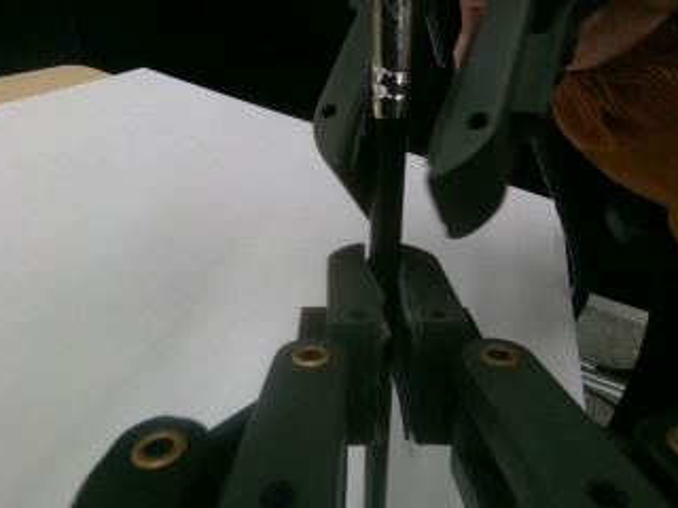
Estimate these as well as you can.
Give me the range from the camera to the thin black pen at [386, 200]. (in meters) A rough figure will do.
0.09 metres

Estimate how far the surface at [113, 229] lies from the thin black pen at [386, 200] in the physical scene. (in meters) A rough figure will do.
0.25 metres

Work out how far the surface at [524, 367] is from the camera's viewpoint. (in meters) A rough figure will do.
0.07 metres

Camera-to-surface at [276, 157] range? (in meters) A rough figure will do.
0.42 metres

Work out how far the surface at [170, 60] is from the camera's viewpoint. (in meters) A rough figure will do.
1.11 metres

